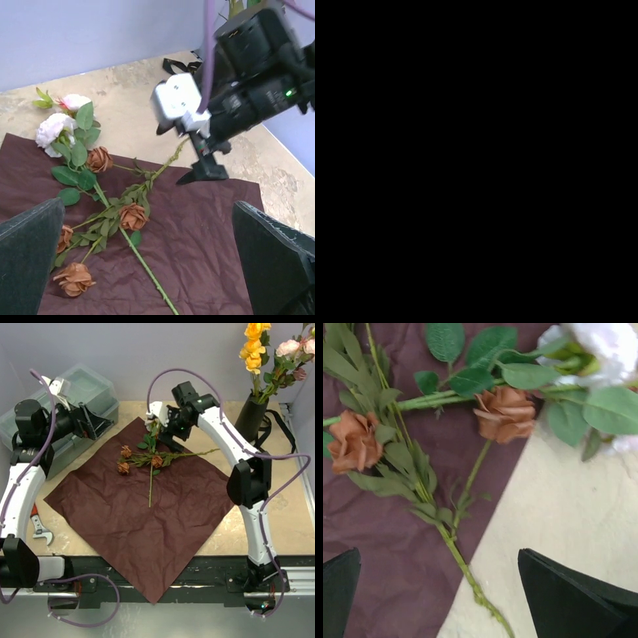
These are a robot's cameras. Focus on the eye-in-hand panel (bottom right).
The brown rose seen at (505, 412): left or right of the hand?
right
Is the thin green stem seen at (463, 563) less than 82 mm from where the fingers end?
no
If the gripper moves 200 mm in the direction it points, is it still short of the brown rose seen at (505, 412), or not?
no
